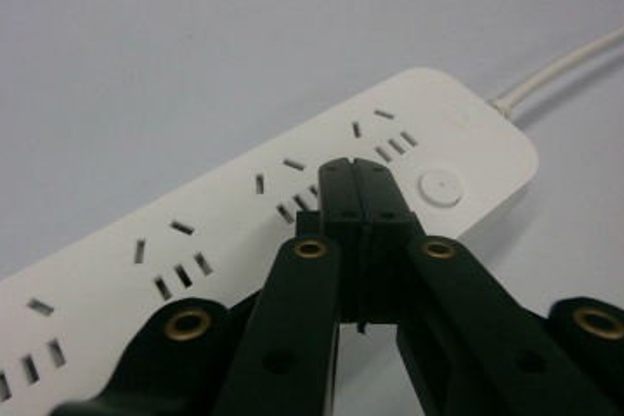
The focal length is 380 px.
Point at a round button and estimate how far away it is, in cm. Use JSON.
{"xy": [439, 186], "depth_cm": 12.9}
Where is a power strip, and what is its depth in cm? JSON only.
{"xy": [208, 234], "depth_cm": 11.5}
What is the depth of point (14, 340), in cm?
9.6
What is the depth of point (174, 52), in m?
0.207
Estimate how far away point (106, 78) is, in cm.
19.4
